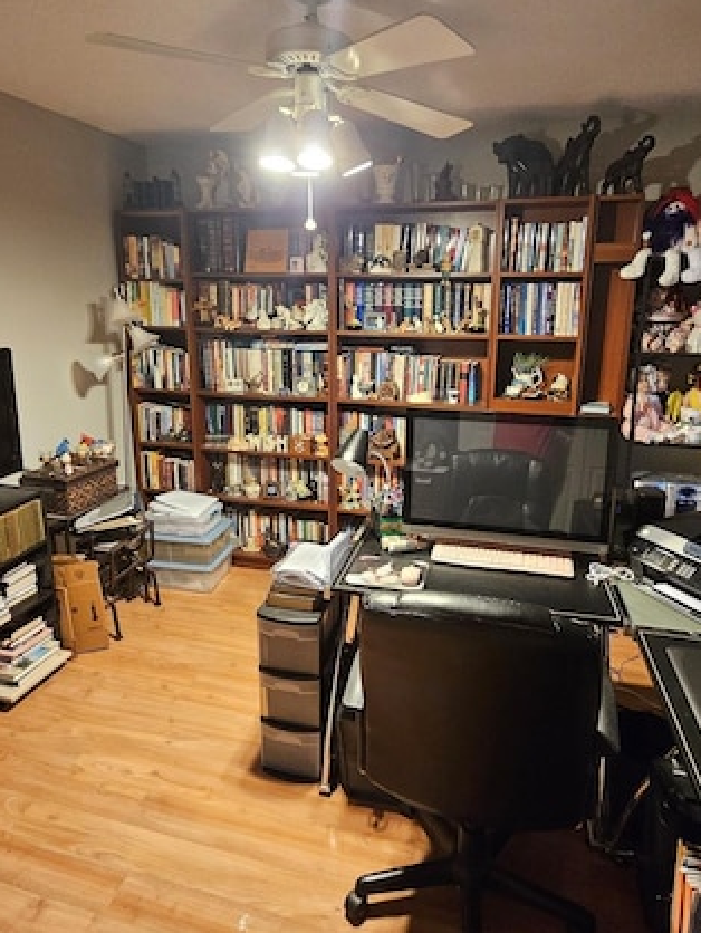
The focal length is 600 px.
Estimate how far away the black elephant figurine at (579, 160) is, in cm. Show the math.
Endpoints: (590, 114), (573, 196)
True size ≈ 38.2 cm
Apparent size = sqrt((590 - 573)^2 + (196 - 114)^2) = 84 px
Distance = focal length * true size / apparent size = 600 * 38.2 / 84 = 272.9 cm
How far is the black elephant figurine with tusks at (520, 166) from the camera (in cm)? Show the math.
Endpoints: (524, 134), (524, 198)
True size ≈ 29.9 cm
Apparent size = 198 - 134 = 64 px
Distance = focal length * true size / apparent size = 600 * 29.9 / 64 = 280.3 cm
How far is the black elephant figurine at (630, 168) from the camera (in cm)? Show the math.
Endpoints: (645, 134), (627, 194)
True size ≈ 28.1 cm
Apparent size = sqrt((645 - 627)^2 + (194 - 134)^2) = 63 px
Distance = focal length * true size / apparent size = 600 * 28.1 / 63 = 267.6 cm
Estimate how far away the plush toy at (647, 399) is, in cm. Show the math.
Endpoints: (644, 365), (647, 444)
True size ≈ 38.1 cm
Apparent size = sqrt((647 - 644)^2 + (444 - 365)^2) = 79 px
Distance = focal length * true size / apparent size = 600 * 38.1 / 79 = 289.4 cm
